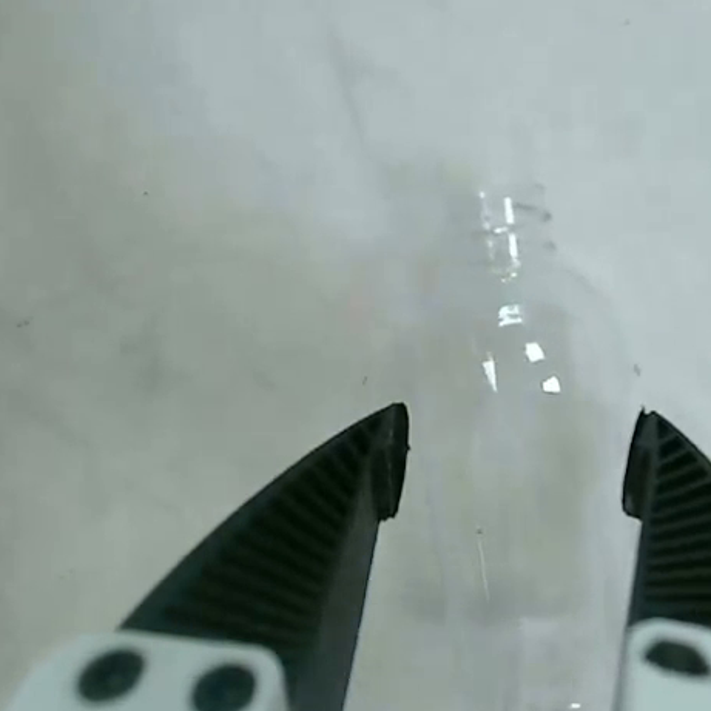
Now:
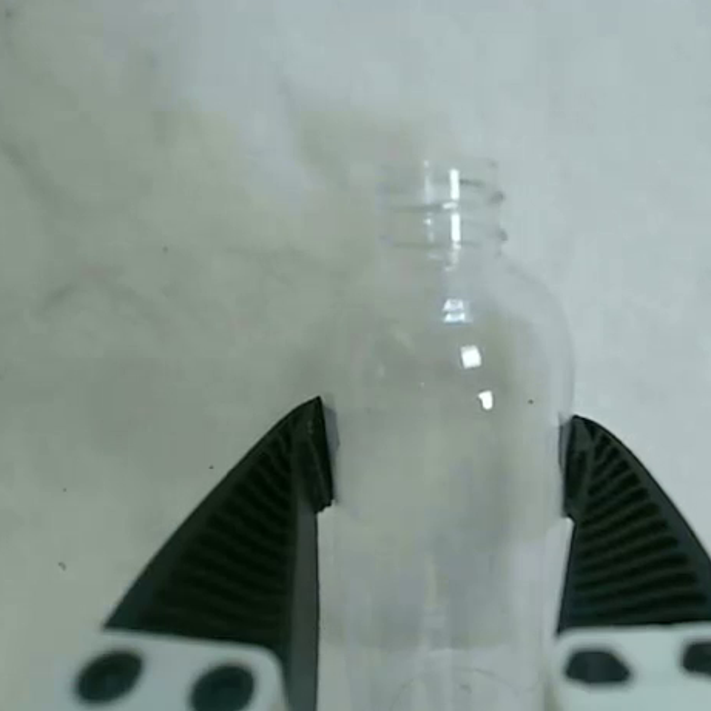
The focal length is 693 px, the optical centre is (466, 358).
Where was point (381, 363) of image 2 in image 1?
hidden
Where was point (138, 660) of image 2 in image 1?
on the gripper
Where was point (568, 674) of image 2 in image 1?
on the gripper
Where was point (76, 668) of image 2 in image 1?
on the gripper
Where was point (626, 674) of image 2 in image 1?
on the gripper
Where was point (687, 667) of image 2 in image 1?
on the gripper
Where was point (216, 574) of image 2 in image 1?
on the gripper
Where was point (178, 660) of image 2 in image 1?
on the gripper
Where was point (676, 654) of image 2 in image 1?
on the gripper
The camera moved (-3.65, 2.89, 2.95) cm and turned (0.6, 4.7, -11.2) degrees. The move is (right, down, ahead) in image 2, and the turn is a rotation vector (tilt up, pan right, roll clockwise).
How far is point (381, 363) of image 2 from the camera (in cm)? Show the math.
Match in image 1: hidden, so can't triangulate
Depth by eye ~ 13.4 cm
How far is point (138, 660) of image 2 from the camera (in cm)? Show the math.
Match in image 1: it moves with the camera, so can't triangulate
Depth by eye ~ 7.6 cm
